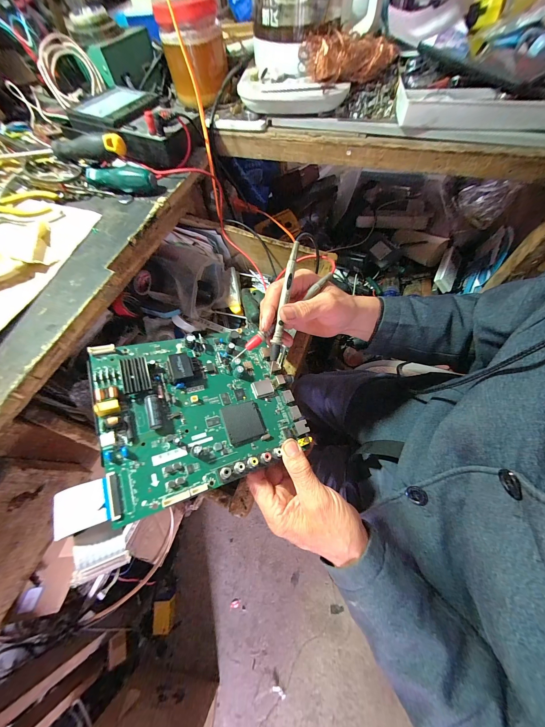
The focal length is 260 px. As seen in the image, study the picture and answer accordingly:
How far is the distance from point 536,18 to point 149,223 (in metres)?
0.599

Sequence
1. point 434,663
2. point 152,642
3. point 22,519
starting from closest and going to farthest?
point 434,663, point 22,519, point 152,642

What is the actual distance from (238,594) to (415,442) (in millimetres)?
850

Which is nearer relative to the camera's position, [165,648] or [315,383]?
[315,383]

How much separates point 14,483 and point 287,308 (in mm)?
361

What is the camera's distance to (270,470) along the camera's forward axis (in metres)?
0.283

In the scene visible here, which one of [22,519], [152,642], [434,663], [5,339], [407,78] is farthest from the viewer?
[152,642]

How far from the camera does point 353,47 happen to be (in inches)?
13.78

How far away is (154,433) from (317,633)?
0.907 m

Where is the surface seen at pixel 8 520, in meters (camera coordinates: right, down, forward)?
(-0.302, 0.179, 0.295)

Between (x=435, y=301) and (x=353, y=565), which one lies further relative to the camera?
(x=435, y=301)

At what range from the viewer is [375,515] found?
1.257 feet

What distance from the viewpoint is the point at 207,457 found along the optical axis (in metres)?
0.254

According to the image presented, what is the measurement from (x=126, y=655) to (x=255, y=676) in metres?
0.375

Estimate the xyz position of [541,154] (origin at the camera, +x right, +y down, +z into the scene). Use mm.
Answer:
(341, -265, 321)

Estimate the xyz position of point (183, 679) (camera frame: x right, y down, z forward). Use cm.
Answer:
(-24.4, 87.2, 71.5)

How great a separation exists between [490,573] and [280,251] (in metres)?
0.459

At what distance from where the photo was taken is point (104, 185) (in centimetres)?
35.2

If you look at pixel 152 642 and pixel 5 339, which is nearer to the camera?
pixel 5 339

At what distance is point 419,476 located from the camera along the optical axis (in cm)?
29.6

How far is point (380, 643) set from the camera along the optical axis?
0.225 m

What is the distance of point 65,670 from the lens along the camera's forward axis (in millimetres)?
543

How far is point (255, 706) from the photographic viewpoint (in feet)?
2.304
